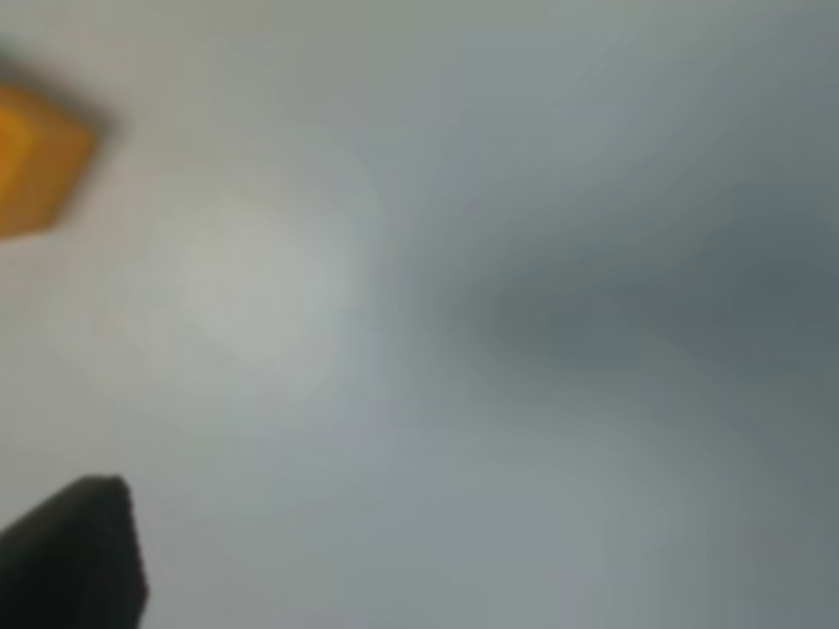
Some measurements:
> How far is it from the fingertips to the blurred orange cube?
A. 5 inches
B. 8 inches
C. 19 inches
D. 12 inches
B. 8 inches
